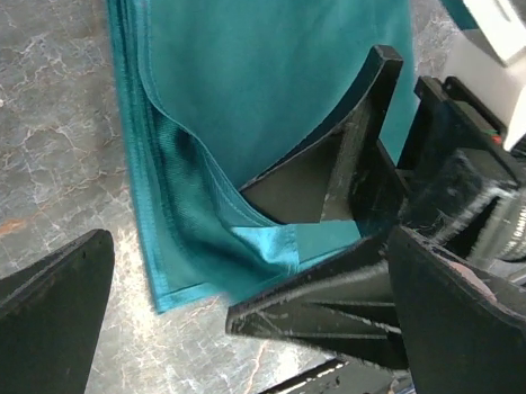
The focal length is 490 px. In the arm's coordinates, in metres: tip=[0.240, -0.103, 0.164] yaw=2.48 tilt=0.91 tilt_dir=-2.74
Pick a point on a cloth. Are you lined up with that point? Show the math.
Cloth: at (251, 10)
Where the gripper would land if lowered straight down: (105, 181)
Gap right in the image ~ 0.099 m
Gap up in the image ~ 0.105 m
Image right, in the arm's axes = (cos(yaw), sin(yaw)) = (cos(2.48), sin(2.48)) = (-0.789, 0.614)
Image up, in the arm's axes = (-sin(yaw), cos(yaw)) = (-0.614, -0.789)
Move = gap right * image right + gap up * image up = 0.099 * (-0.789, 0.614) + 0.105 * (-0.614, -0.789) = (-0.143, -0.022) m
Target = tip + move = (0.240, -0.103) + (-0.143, -0.022) = (0.097, -0.125) m
Distance to move = sqrt((-0.143)**2 + (-0.022)**2) = 0.145 m
Lined up (within 0.02 m)? 0.145 >= 0.02, so no
